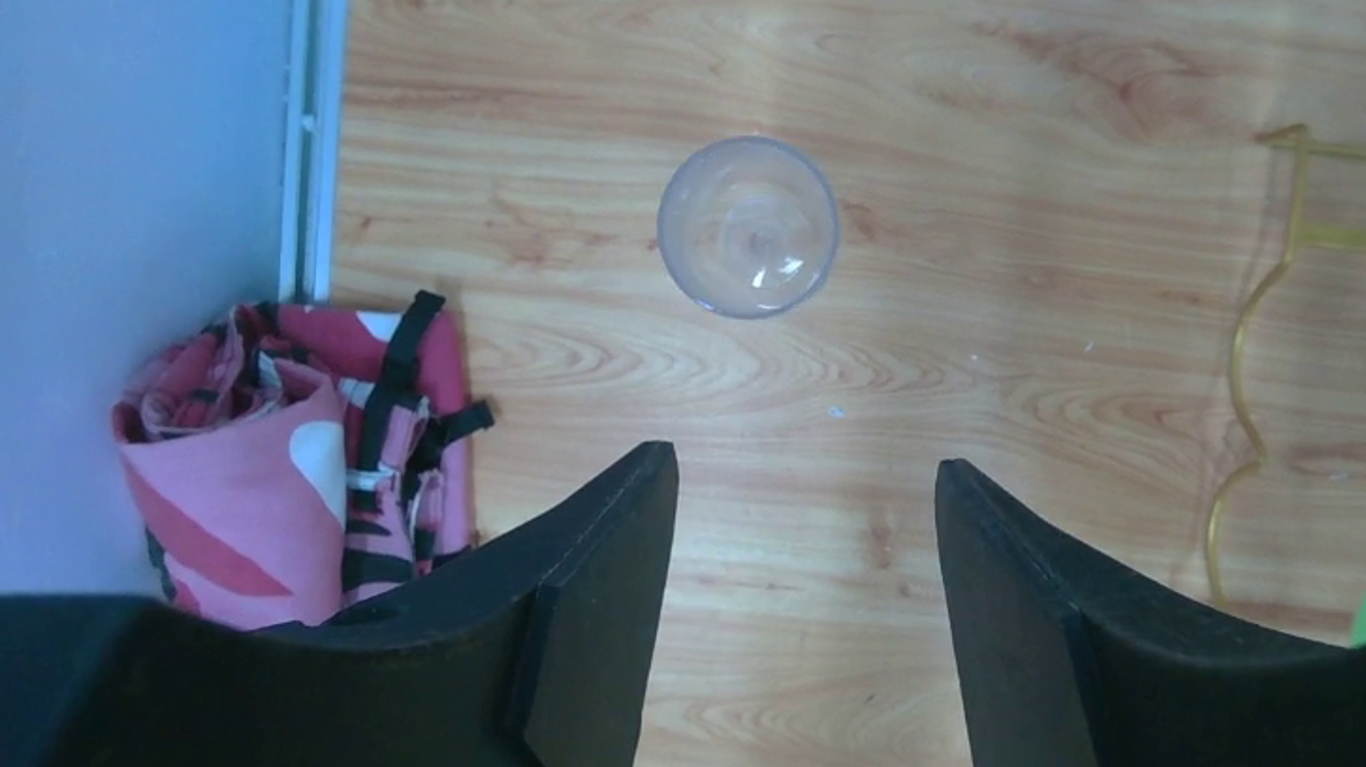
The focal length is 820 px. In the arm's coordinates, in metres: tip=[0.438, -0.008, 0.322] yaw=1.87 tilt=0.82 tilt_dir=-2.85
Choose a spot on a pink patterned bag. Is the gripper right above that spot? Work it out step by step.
Pink patterned bag: at (296, 423)
Going straight down, the gripper lands at: (802, 360)
Gap right in the image ~ -0.232 m
Gap up in the image ~ -0.028 m
Image right, in the arm's axes = (cos(yaw), sin(yaw)) = (cos(1.87), sin(1.87)) = (-0.295, 0.956)
Image up, in the arm's axes = (-sin(yaw), cos(yaw)) = (-0.956, -0.295)
Move = gap right * image right + gap up * image up = -0.232 * (-0.295, 0.956) + (-0.028) * (-0.956, -0.295) = (0.095, -0.214) m
Goal = tip + move = (0.438, -0.008) + (0.095, -0.214) = (0.533, -0.222) m
Distance to move = sqrt(0.095**2 + (-0.214)**2) = 0.234 m
Lined up (within 0.02 m)? 0.234 >= 0.02, so no
